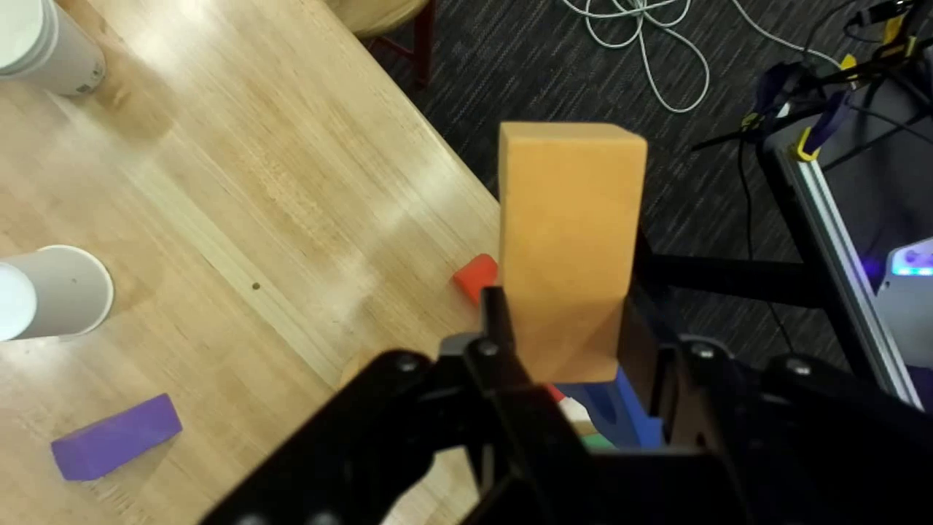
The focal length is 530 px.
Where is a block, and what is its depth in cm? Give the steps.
Location: (572, 240)
Endpoints: (569, 382), (573, 123)
Apparent size = √((573 − 569)² + (382 − 123)²) = 259 px
True size ≈ 8.2 cm
Distance from the camera = focal length × true size / apparent size = 530 × 8.2 / 259 = 16.8 cm
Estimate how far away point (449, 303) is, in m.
0.522
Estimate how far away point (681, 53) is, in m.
1.611
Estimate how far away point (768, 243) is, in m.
1.665
